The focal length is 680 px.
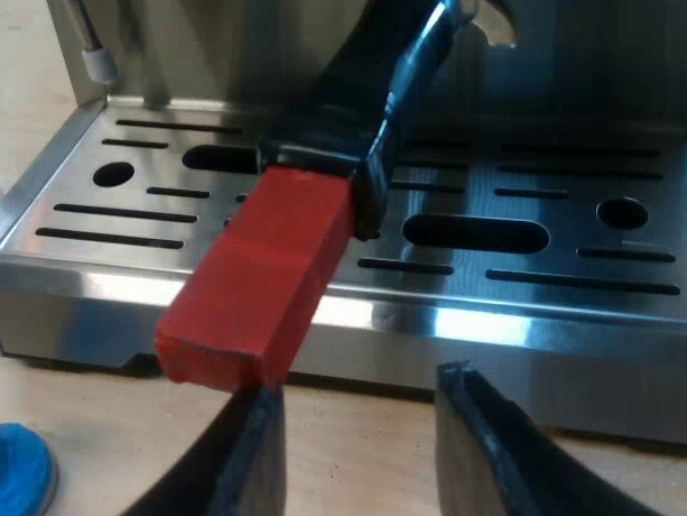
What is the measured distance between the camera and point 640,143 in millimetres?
299

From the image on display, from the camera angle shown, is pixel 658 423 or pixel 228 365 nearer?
pixel 228 365

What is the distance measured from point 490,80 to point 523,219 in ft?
0.24

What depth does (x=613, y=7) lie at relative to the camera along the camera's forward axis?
27.5 centimetres

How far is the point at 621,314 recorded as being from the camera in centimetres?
23.6

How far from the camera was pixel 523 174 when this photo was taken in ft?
0.96

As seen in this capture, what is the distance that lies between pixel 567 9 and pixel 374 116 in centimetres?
16.7

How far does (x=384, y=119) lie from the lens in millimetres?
152

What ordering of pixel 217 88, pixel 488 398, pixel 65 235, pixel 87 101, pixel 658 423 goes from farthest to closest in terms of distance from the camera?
1. pixel 87 101
2. pixel 217 88
3. pixel 65 235
4. pixel 658 423
5. pixel 488 398

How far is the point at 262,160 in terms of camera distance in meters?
0.15

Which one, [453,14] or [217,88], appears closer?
[453,14]

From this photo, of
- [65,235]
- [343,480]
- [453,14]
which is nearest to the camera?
[453,14]

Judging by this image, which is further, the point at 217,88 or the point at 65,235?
the point at 217,88

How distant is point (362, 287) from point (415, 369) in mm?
36

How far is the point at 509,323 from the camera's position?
0.24 metres

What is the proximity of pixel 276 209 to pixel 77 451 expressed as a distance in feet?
0.64

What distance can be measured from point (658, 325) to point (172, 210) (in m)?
0.20

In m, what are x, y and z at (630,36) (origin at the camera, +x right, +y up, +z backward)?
(0.117, 0.090, -0.282)

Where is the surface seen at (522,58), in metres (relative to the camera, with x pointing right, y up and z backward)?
(0.077, 0.086, -0.298)

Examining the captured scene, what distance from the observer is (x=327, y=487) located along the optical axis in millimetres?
262

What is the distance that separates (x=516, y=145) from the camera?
30.7 cm

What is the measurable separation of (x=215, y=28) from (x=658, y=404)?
0.800 ft

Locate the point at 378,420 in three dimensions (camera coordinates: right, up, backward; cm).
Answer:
(1.4, -6.7, -28.0)
